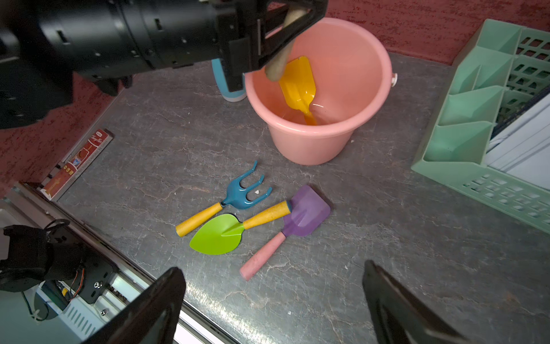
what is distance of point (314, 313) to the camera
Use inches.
13.2 inches
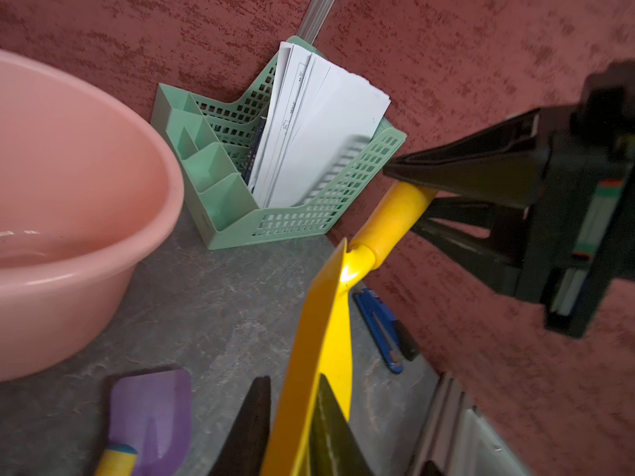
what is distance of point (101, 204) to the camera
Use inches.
10.2 inches
